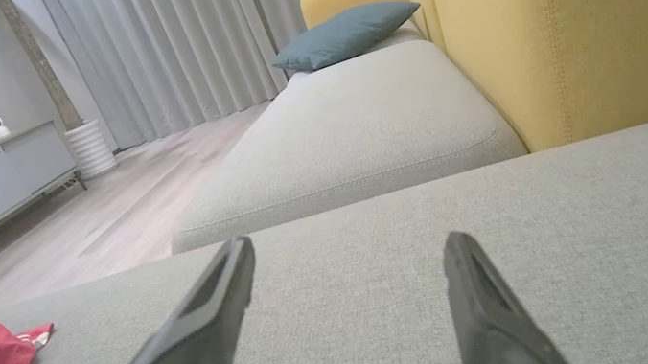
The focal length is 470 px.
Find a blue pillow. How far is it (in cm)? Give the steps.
Position in the image: (335, 41)
Edge pixels: (283, 68), (409, 1)
Size in pixels = √((409 - 283)² + (68 - 1)²) = 143 px
Actual size ≈ 53.2 cm
Distance = focal length · actual size / size in pixels = 470 · 53.2 / 143 = 174.9 cm
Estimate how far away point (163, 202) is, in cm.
219.5
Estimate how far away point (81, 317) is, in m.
0.448
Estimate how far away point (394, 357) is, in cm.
25.4
